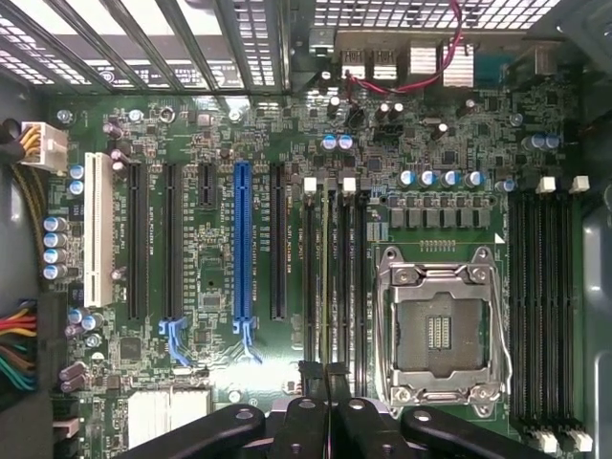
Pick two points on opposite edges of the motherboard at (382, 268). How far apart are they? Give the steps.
Real size ~ 31.7 cm
Edge pixels: (45, 275), (578, 264)
Size in pixels = sqrt((578 - 45)**2 + (275 - 264)**2) = 533 px
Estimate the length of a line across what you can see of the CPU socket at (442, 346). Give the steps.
Real size ~ 8.3 cm
Edge pixels: (442, 263), (442, 403)
Size in pixels = 403 - 263 = 140 px
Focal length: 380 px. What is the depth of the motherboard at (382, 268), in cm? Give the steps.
Depth = focal length * real size / size in pixels = 380 * 31.7 / 533 = 22.6 cm
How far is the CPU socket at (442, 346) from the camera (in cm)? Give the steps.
Depth = focal length * real size / size in pixels = 380 * 8.3 / 140 = 22.5 cm
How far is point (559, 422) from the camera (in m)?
0.222
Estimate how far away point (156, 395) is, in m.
0.216
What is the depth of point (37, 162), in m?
0.199
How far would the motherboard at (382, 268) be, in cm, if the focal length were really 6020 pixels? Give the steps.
Depth = focal length * real size / size in pixels = 6020 * 31.7 / 533 = 358.0 cm
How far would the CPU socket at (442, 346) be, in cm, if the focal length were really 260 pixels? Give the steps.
Depth = focal length * real size / size in pixels = 260 * 8.3 / 140 = 15.4 cm
